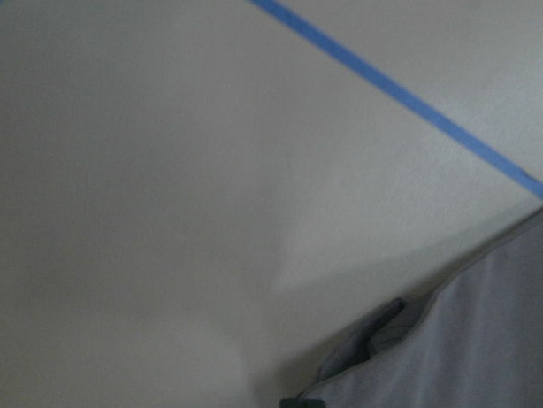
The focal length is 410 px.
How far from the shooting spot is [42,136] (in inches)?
7.99

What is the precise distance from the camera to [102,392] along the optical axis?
0.627 ft

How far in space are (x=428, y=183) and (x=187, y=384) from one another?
0.564 feet

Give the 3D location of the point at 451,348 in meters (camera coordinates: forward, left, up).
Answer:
(0.229, -0.100, -0.080)

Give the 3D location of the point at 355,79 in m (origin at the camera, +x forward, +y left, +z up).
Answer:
(0.243, -0.050, 0.074)

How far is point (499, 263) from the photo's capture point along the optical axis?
243 mm

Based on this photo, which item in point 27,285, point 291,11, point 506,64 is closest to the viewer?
point 27,285

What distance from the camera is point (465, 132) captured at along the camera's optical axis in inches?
9.96

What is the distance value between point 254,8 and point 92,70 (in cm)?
9.6

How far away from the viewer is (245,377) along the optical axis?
20.6 centimetres

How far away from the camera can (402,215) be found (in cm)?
23.7

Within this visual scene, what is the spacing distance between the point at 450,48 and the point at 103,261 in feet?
0.790

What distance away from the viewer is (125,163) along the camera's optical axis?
0.686ft

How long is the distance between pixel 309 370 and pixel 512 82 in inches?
8.69

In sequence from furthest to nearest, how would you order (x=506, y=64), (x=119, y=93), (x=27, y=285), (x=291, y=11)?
(x=506, y=64) > (x=291, y=11) > (x=119, y=93) > (x=27, y=285)

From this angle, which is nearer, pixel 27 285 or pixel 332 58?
pixel 27 285

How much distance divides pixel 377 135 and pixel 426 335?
0.379ft

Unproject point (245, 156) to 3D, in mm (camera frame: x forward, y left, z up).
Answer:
(223, 14, 26)

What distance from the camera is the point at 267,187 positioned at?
8.75 inches

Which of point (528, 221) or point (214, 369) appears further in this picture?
point (528, 221)

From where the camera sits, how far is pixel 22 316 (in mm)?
189

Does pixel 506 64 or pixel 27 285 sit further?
pixel 506 64

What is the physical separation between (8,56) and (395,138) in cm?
21.1
